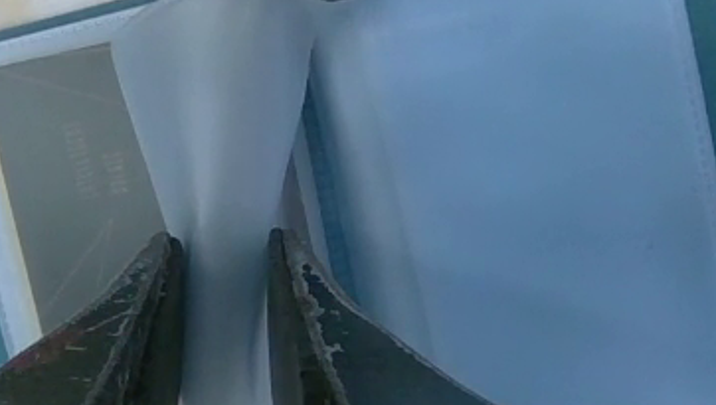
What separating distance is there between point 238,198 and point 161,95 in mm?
22

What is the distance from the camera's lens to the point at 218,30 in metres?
0.136

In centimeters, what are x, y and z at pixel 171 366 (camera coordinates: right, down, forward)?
(-2.9, 2.5, 13.1)

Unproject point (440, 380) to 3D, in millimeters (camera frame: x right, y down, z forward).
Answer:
(8, 18, 90)

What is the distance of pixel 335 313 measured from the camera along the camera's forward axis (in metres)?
0.108

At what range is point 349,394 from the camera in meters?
0.083

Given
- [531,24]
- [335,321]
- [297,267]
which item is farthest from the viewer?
[531,24]

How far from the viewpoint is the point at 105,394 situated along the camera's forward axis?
8.0 cm

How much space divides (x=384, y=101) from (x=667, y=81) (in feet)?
0.157

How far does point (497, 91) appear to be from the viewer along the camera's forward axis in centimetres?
15.4

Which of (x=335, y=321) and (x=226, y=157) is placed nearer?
(x=335, y=321)

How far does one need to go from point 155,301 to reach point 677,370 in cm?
9.7

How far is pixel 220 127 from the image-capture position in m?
0.139

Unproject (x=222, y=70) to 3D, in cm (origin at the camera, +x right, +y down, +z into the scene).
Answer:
(-2.2, -2.2, 13.7)

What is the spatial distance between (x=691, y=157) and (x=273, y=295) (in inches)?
2.97

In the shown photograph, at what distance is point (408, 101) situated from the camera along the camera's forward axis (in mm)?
155

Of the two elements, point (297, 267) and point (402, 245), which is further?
point (402, 245)

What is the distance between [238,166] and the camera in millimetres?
141

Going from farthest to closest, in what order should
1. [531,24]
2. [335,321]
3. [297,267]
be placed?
[531,24] → [297,267] → [335,321]

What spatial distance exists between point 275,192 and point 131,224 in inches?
1.18

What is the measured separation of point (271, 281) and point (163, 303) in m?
0.026

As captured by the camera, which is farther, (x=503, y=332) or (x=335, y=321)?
(x=503, y=332)

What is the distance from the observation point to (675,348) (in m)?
0.161
